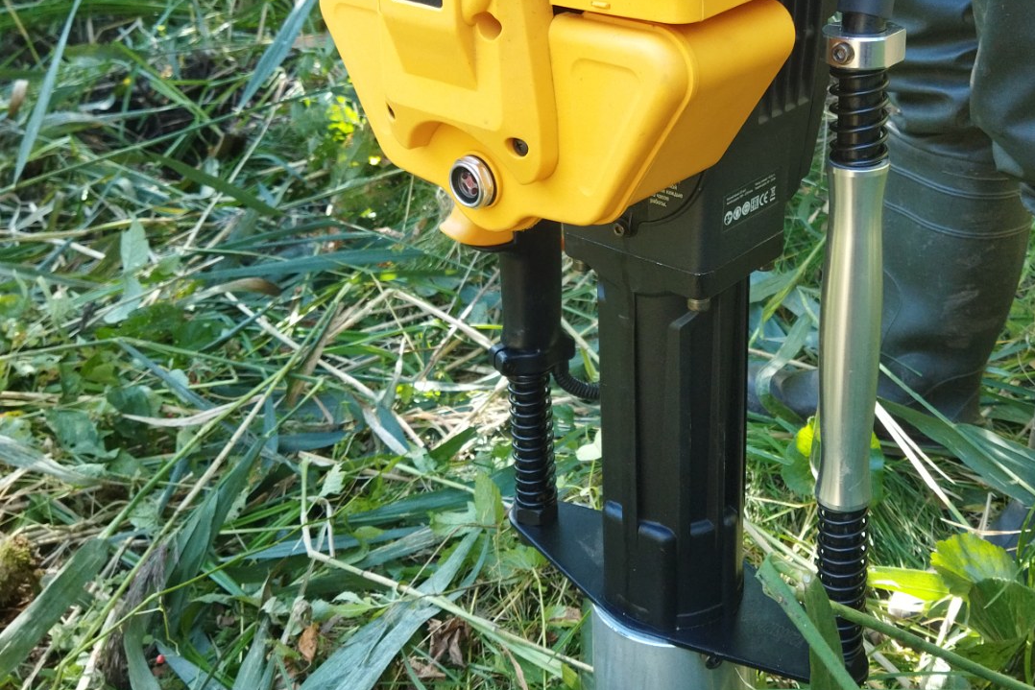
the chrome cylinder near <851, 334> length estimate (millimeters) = 165
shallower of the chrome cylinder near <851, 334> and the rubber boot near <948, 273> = chrome cylinder
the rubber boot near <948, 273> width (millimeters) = 106
